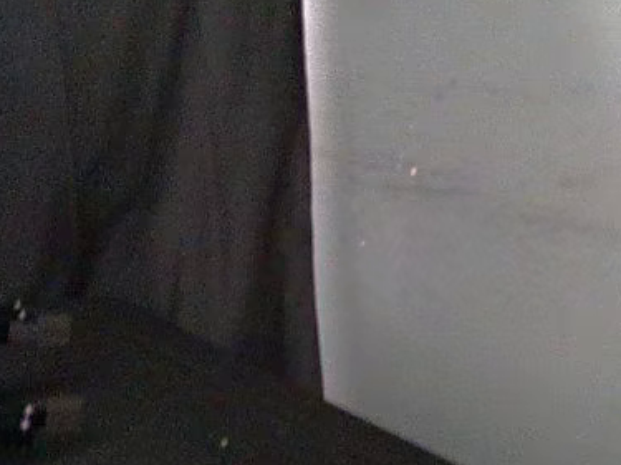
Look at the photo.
Need depth of the surface at (189, 293) from the camera. I need it in cm. Round it. Say it as you would aloud.
One hundred centimetres.
Tell me the distance from the camera to the surface at (116, 177). I need it in cm. Round it. Say it as you would aloud.
Ninety-two centimetres.
Depth difference? the surface at (229, 214) vs. the surface at (434, 22). I need it in cm. Round it. Say it as you would aloud.
Sixteen centimetres.
Report the depth value at the surface at (341, 14). I need it in cm. Round it. Say it as you would aloud.
Ninety-five centimetres.
